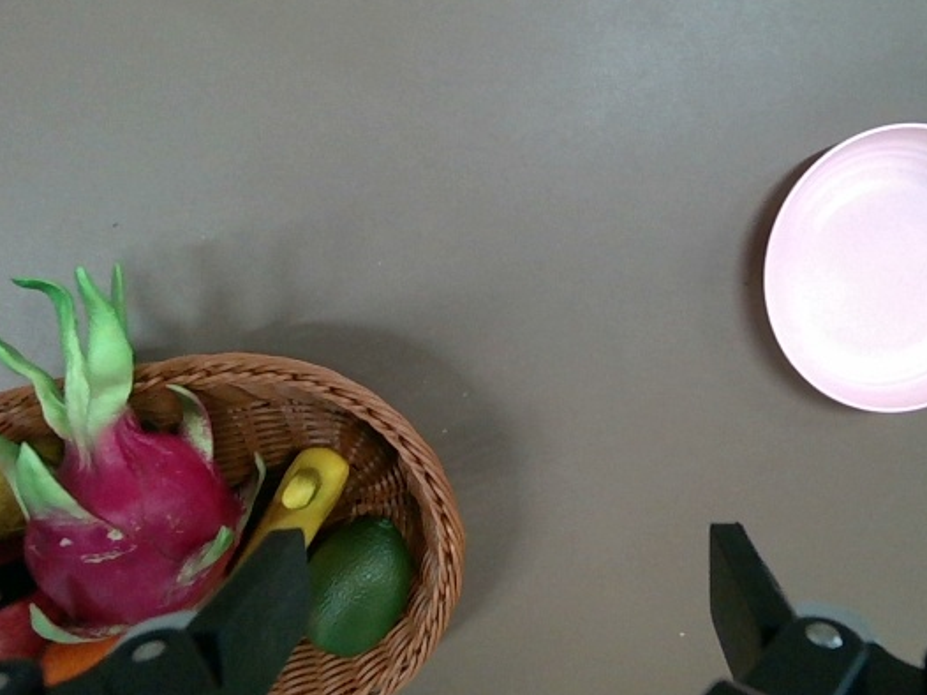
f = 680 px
Going 0.5 m along the direction the fingers point: short of the pink plate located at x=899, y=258 still? No
how much to move the arm left or right and up or down so it lines up with the pink plate
Answer in metres. Round it. Just the number. Use signs: + is right and down. 0.26, -0.04
